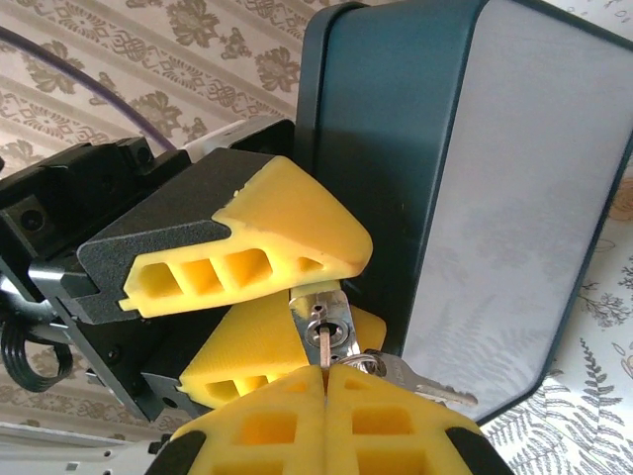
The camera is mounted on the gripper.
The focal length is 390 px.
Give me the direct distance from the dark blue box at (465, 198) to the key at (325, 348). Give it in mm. 62
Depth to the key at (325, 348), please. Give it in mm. 98
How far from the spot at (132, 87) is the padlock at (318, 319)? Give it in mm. 571
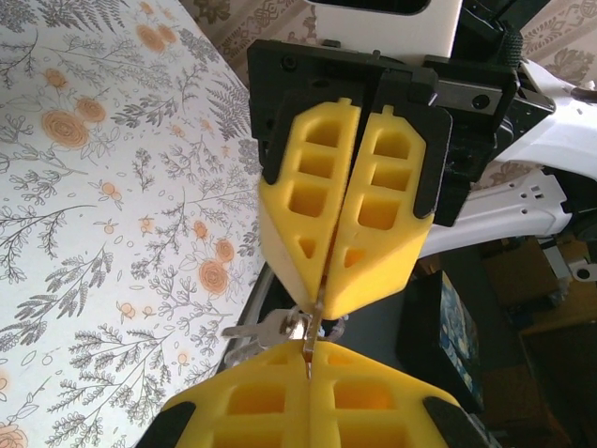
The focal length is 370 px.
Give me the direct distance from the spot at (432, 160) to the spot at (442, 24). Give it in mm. 52
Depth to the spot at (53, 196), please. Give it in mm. 305
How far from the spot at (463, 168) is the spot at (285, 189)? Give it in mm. 85
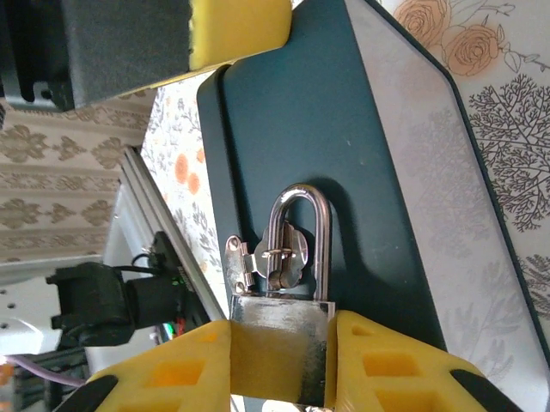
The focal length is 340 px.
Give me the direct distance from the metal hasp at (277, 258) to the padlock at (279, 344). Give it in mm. 27
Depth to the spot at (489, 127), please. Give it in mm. 178
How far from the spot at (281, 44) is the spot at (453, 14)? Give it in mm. 141
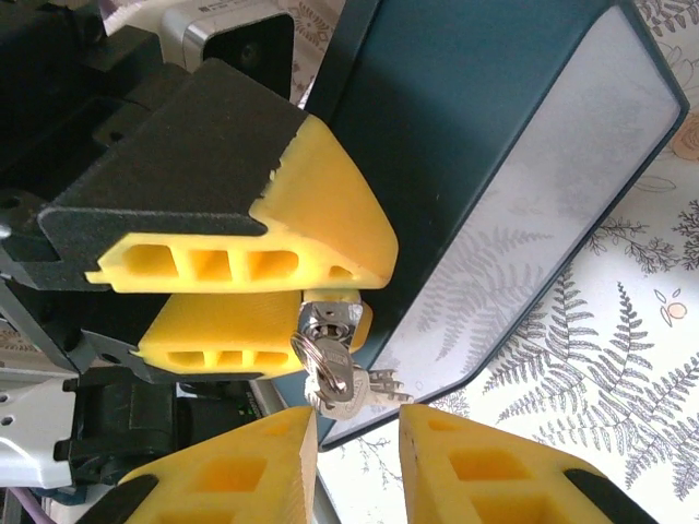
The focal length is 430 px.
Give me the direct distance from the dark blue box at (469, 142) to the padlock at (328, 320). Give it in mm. 58
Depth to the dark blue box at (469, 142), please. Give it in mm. 110
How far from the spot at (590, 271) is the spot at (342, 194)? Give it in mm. 193
